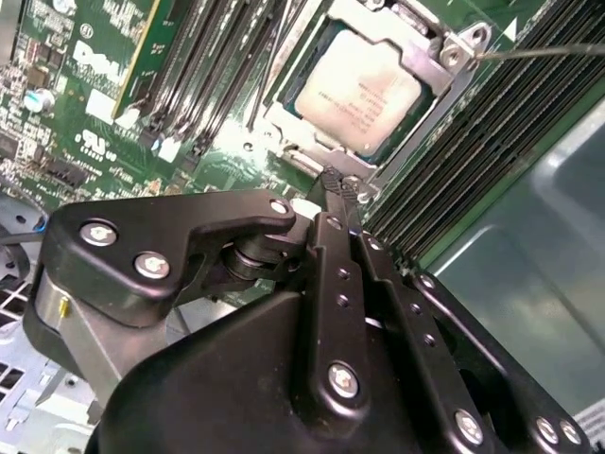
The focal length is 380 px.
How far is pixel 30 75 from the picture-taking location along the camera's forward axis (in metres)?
0.16

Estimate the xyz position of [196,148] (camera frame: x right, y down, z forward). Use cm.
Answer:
(-4.7, -3.5, 16.9)

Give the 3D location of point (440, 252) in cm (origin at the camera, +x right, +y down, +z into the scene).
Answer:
(7.6, 1.5, 20.4)

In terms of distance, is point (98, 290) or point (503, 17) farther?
point (503, 17)

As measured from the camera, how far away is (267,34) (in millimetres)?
153

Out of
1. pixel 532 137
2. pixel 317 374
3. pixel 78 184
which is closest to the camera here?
pixel 317 374

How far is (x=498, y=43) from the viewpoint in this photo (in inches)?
6.00

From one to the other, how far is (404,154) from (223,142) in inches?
3.37

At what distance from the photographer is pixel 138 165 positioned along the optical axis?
0.615ft

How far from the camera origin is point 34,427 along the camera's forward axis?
0.16 m

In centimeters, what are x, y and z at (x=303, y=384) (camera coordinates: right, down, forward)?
(0.0, 2.6, 6.2)

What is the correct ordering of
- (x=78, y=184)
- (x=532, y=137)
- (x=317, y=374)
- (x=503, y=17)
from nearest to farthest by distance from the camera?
(x=317, y=374), (x=503, y=17), (x=532, y=137), (x=78, y=184)

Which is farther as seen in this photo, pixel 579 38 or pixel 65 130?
pixel 65 130

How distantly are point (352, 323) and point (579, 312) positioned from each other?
0.10m

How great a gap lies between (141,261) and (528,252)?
157 millimetres

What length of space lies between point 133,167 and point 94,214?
0.12m

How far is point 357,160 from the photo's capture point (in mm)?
176

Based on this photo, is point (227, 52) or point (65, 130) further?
point (65, 130)

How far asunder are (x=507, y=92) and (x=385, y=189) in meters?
0.07

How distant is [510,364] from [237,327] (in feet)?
0.24

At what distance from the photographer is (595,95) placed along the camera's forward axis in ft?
0.53

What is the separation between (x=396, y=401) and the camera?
0.07 meters

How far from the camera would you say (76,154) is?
186mm
